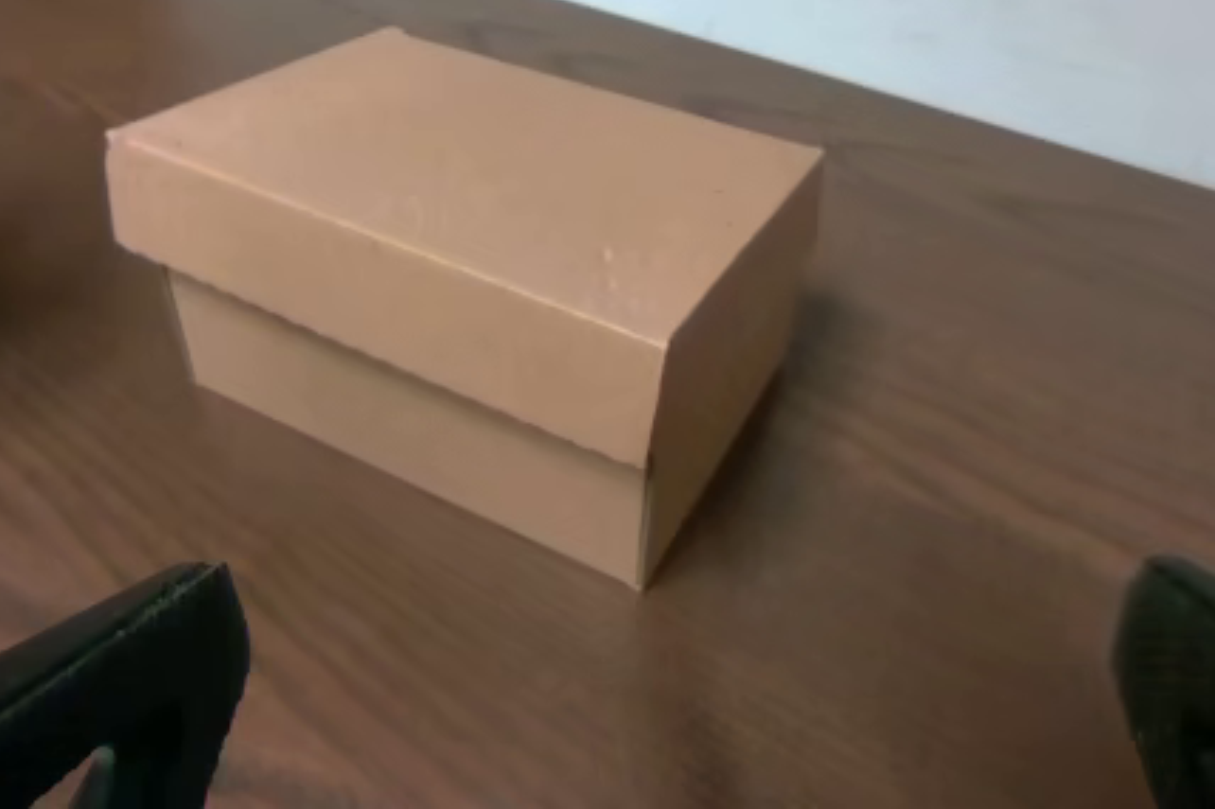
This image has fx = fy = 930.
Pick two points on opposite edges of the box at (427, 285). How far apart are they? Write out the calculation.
Physical size ≈ 15.4 cm
Endpoints: (351, 453), (525, 71)
Size in the image = sqrt((525 - 351)^2 + (453 - 71)^2) = 420 px
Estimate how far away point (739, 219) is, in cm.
27.9
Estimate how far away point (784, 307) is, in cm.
34.7
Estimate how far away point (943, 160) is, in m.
0.556
